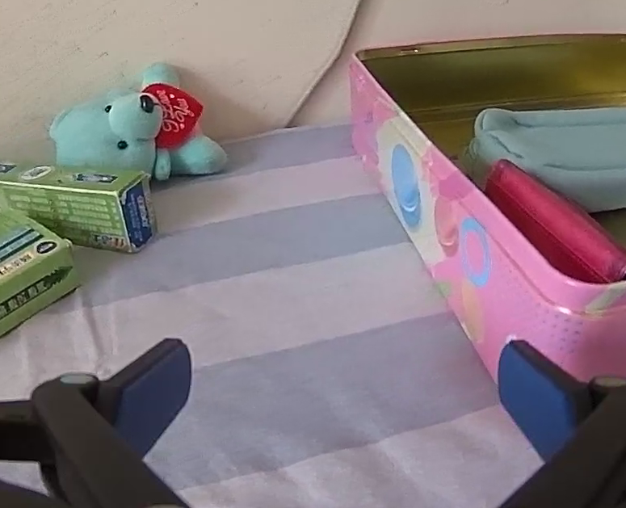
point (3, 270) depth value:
277 millimetres.
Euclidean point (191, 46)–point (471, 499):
361 millimetres.
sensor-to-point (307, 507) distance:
197 millimetres.
